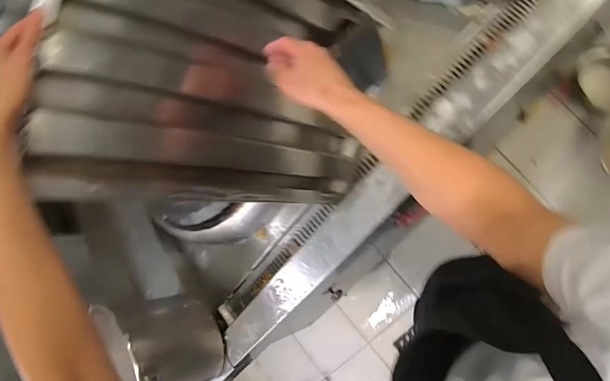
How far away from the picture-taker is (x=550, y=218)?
30.1cm

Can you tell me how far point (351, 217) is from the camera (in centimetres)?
68.4

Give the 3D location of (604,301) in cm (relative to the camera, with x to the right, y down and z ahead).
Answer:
(16.9, 6.2, 16.4)

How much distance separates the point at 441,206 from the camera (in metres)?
0.370

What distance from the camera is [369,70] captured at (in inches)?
26.75

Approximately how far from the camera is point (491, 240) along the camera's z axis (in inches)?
13.34

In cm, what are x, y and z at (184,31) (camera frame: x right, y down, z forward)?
(-17.7, -22.5, 49.5)

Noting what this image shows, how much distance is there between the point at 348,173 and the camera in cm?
76.7

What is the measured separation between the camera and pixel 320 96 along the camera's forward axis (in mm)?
420

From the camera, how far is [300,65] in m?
0.429

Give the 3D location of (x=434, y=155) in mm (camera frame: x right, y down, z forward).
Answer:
(125, -35, 359)

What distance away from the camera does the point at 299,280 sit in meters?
0.769
